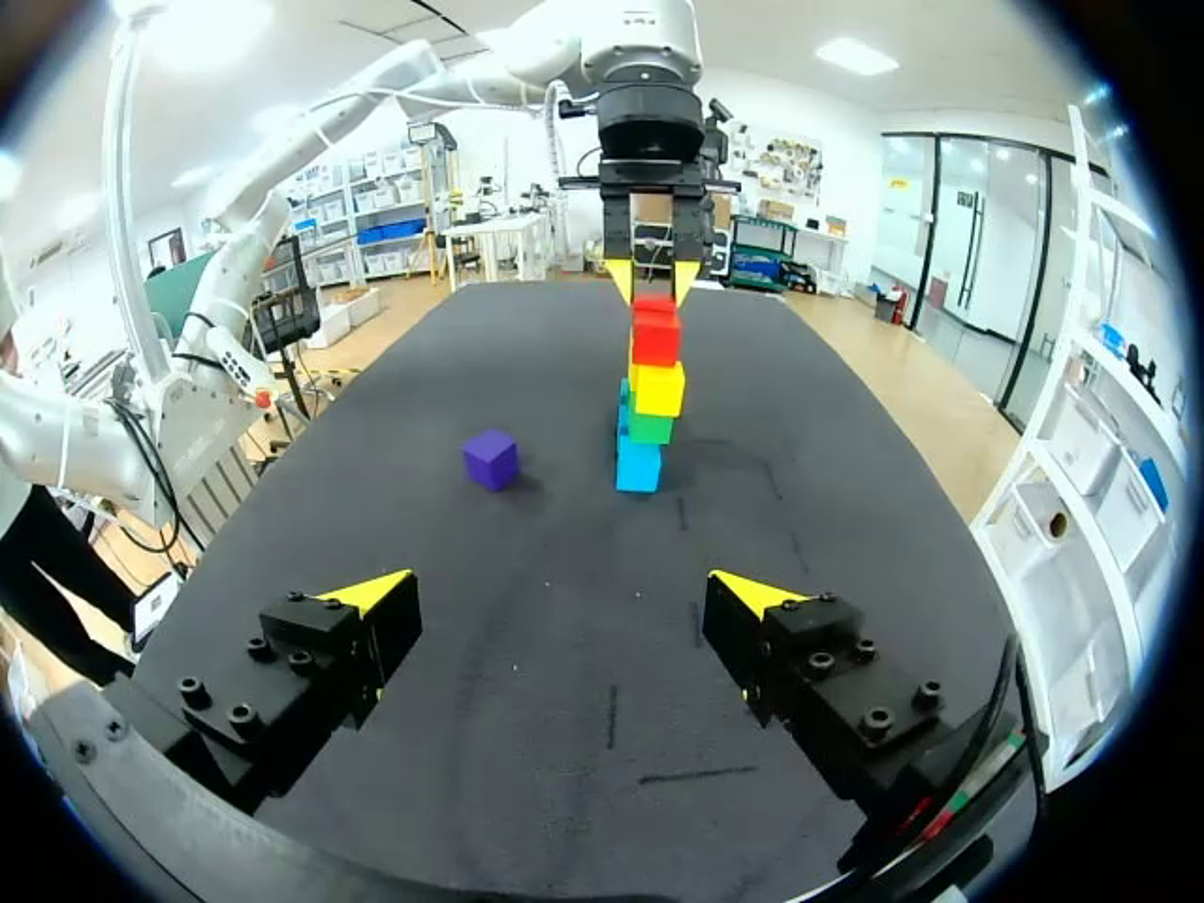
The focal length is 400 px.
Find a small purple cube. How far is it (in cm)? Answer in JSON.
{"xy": [491, 452], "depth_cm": 28.5}
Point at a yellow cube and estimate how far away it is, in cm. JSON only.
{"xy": [659, 386], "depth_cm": 25.7}
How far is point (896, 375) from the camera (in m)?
2.205
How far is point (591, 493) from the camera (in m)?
0.293
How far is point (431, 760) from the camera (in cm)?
13.6
